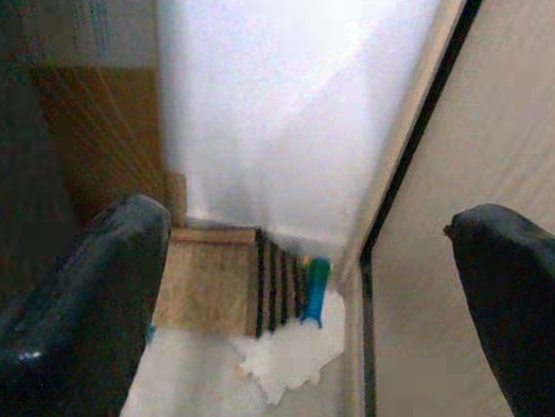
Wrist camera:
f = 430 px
How far is the point at 291,96 from where the picture was taken?
[a] 28.4in
[b] 14.4in
[c] 7.3in
a
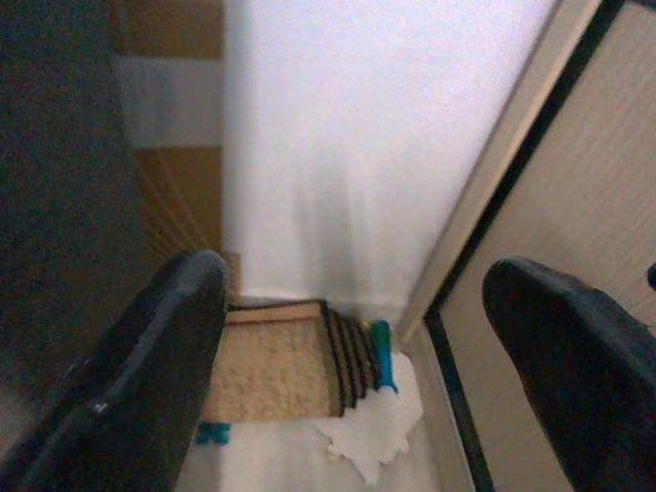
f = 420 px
How far is the point at 566,137 from where the picture was taken?
[a] 6.1in
[b] 11.3in
[c] 3.3in
[d] 21.0in
d
